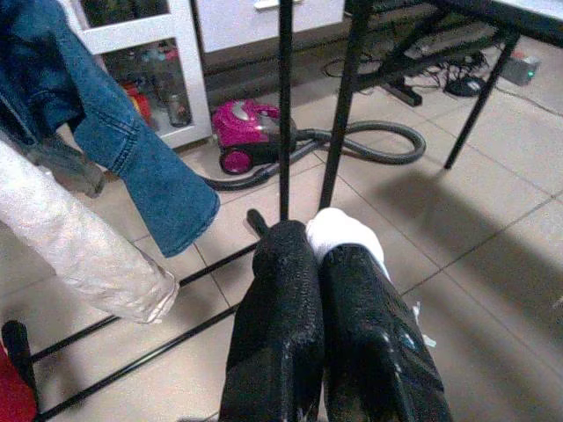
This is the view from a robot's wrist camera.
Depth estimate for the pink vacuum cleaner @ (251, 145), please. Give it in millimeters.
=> I'd estimate 1119 mm.
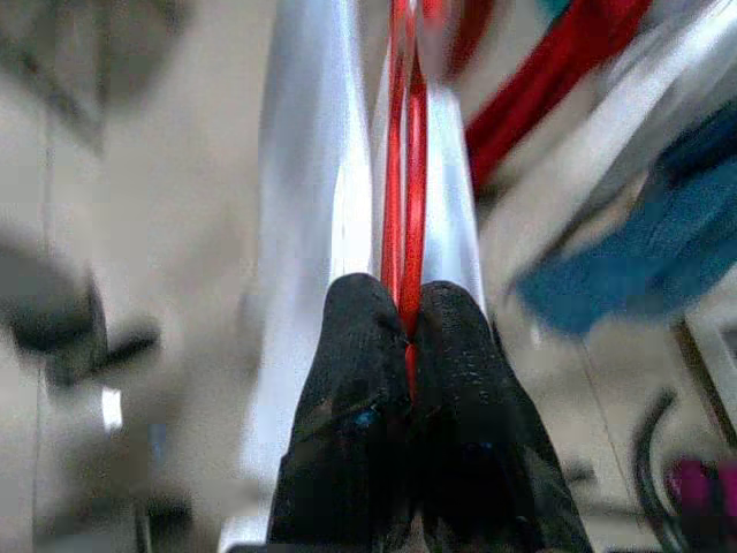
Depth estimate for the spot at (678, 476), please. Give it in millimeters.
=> I'd estimate 926 mm.
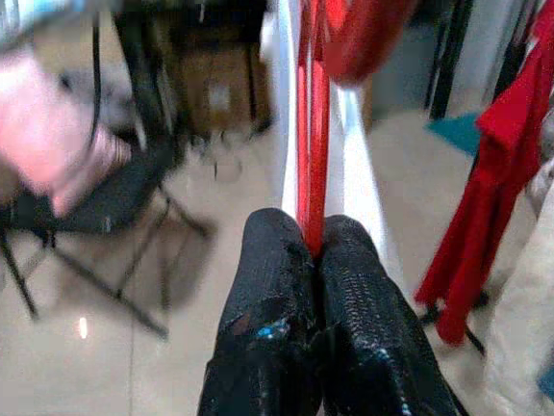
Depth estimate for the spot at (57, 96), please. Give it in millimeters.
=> I'd estimate 842 mm.
